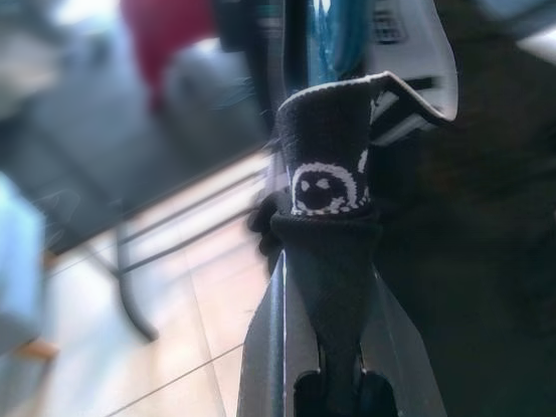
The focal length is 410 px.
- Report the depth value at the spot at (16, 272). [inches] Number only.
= 37.3
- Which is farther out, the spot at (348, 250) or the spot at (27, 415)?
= spot at (27, 415)
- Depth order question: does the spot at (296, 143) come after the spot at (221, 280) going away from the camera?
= Nope
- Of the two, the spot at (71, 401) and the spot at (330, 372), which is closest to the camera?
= spot at (330, 372)
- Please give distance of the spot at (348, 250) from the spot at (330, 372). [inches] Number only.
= 0.8
